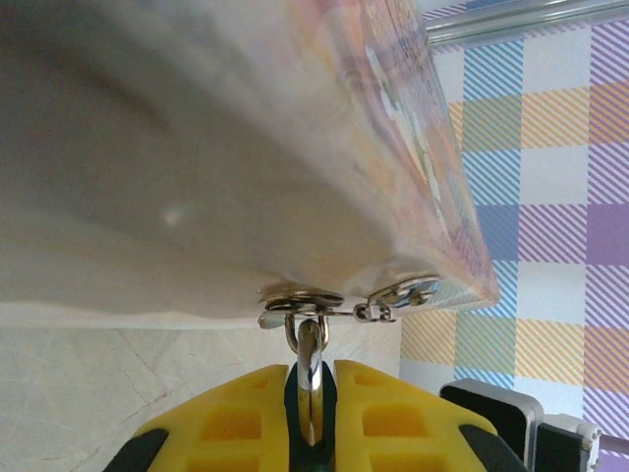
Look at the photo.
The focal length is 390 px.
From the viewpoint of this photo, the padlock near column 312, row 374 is 2.9 in away.
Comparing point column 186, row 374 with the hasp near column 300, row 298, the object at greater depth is point column 186, row 374.
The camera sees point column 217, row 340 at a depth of 8.6 in.
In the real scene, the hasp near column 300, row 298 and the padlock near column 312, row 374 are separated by 0.7 in, point to point.
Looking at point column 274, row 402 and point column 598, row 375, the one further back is point column 598, row 375.
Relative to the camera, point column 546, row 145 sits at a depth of 23.1 in.
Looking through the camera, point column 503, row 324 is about 23.6 in away.
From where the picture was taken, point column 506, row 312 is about 23.6 in away.
